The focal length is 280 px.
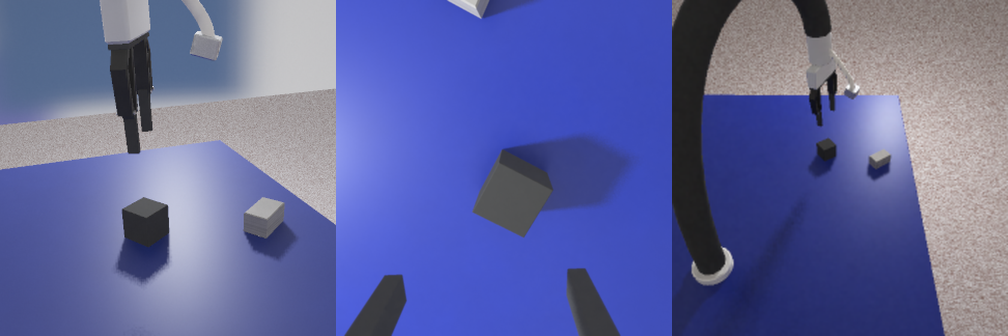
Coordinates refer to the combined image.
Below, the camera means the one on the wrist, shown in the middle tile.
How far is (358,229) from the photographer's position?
0.28 metres

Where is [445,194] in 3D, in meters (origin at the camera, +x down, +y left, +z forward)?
(0.024, 0.054, 0.260)

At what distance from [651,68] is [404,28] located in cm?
19.8

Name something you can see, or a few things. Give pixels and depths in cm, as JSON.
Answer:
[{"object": "block", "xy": [513, 194], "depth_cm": 20.9}]

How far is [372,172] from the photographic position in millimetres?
257

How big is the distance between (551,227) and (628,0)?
0.20 m

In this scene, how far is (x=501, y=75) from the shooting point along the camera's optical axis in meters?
0.23

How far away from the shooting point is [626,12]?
21.3cm

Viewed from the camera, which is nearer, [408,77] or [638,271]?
[408,77]

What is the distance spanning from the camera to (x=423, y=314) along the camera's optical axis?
0.30 meters

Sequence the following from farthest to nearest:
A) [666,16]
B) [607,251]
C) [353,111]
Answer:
[607,251] > [353,111] > [666,16]

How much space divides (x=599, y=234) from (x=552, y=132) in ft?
0.35

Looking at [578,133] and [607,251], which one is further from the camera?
[607,251]

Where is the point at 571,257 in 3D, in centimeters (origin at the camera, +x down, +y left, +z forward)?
(8.6, -6.5, 27.2)

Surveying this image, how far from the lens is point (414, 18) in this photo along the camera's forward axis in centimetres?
22.1

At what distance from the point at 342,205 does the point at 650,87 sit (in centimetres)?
29.2

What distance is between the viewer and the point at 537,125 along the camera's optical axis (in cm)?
23.9

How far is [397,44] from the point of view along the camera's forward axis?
0.743ft
